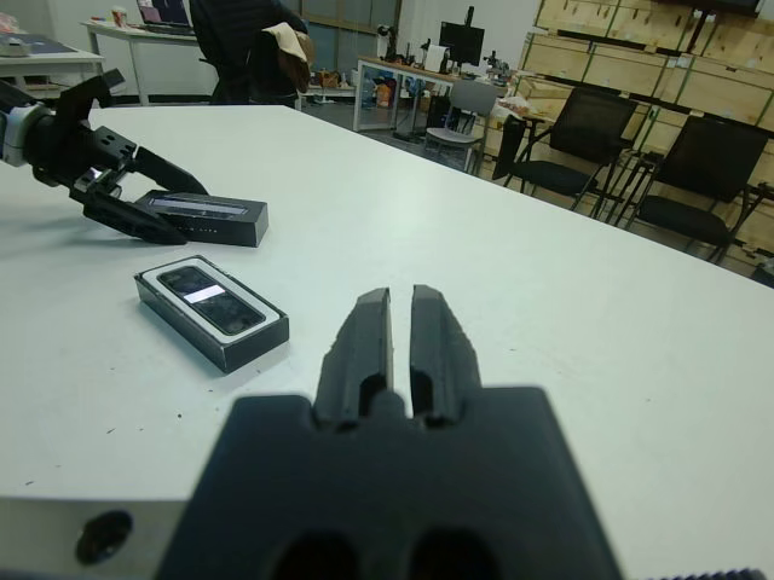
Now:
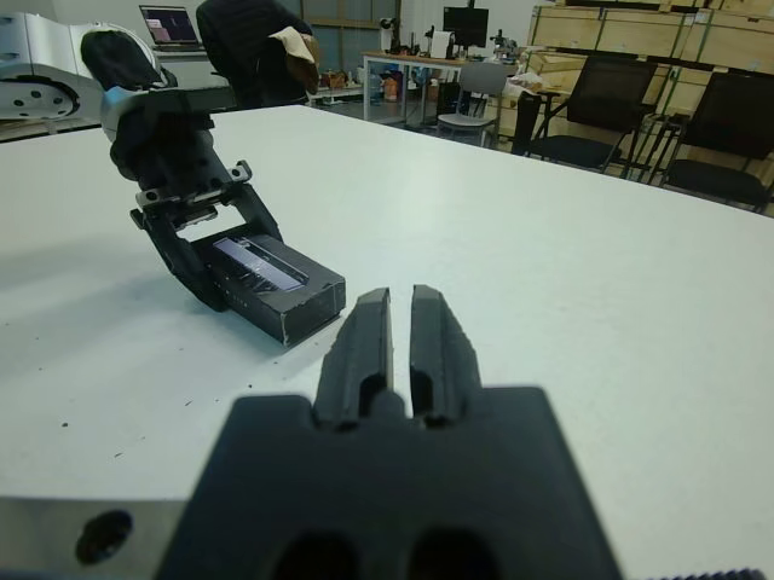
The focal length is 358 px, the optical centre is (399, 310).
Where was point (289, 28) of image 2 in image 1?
[284, 24]
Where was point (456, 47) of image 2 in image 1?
[450, 62]
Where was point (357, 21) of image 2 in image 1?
[355, 24]
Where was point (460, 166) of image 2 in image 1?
[441, 188]
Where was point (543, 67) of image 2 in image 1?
[531, 92]
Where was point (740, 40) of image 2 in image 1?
[719, 87]
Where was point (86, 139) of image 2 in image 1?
hidden
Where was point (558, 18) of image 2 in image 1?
[549, 47]
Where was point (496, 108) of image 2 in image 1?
[483, 127]
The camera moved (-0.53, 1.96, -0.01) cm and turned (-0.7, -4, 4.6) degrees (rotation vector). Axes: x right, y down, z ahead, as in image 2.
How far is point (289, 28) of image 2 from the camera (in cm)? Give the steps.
In image 1: (284, 24)
Lens distortion: small
With the camera's turn undone = (284, 24) rotated by (0.7, 4, -4.6) degrees = (288, 32)
Shift in y = 32 − 28 = 4 px, too small to triangulate
Depth by eye ≈ 182.7 cm
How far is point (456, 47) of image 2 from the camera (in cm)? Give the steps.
In image 1: (450, 62)
Lens distortion: small
With the camera's turn undone = (450, 62) rotated by (0.7, 4, -4.6) degrees = (456, 48)
Shift in y = 48 − 47 = 1 px, too small to triangulate
Depth by eye ≈ 326.4 cm
